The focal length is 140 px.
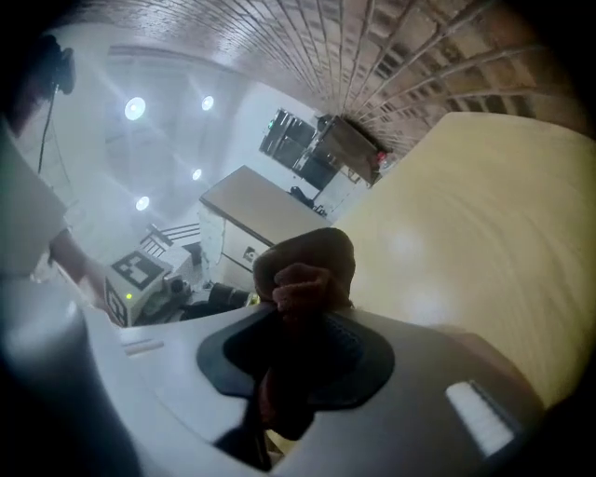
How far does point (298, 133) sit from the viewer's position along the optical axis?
13.960 ft

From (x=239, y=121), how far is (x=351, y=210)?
6006 mm

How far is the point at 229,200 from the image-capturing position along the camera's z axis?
1538 millimetres

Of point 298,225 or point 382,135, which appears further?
point 298,225

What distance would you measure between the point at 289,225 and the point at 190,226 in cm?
365.4

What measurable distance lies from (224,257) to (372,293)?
2282mm

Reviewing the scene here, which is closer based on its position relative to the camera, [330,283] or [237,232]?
[330,283]

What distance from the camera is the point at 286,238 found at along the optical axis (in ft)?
5.52

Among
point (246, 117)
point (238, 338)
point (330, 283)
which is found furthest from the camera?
point (246, 117)

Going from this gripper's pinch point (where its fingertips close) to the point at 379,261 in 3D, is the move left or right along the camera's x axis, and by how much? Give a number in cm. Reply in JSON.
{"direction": "right", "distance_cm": 14.3}

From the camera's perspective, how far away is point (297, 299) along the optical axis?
86mm

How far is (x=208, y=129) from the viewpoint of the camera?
4.10 metres

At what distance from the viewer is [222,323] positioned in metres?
0.06

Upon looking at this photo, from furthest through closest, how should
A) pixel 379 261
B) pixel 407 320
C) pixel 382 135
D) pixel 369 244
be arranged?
pixel 382 135, pixel 369 244, pixel 379 261, pixel 407 320

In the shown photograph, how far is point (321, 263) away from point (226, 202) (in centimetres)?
169.0

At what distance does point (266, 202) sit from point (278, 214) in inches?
9.03

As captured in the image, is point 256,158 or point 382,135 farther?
point 256,158

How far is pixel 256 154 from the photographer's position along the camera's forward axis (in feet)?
15.95

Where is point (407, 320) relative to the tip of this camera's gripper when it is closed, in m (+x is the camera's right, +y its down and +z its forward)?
(0.130, 0.048, 0.015)

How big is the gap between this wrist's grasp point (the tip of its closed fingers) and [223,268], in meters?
2.69

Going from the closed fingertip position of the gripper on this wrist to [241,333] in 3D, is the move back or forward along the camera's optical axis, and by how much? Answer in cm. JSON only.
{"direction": "back", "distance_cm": 4.6}

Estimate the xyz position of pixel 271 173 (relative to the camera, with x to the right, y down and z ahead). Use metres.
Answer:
(-1.122, -2.327, 5.247)

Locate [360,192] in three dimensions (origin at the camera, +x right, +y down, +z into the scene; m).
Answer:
(1.049, -0.695, 2.263)

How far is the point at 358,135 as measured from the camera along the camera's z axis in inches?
53.94

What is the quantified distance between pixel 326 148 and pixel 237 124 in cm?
484.0

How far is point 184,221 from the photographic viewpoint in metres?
3.58

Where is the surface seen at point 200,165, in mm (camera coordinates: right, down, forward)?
(-4066, -2762, 4737)
